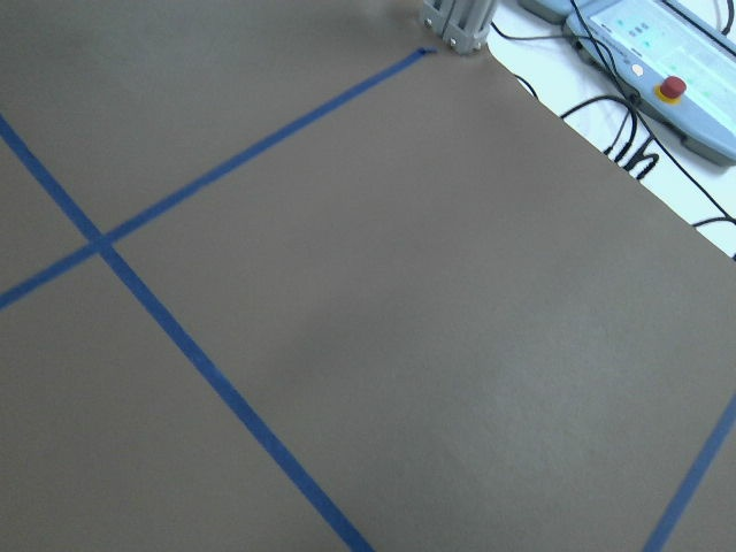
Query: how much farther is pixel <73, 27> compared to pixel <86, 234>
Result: 85 millimetres.
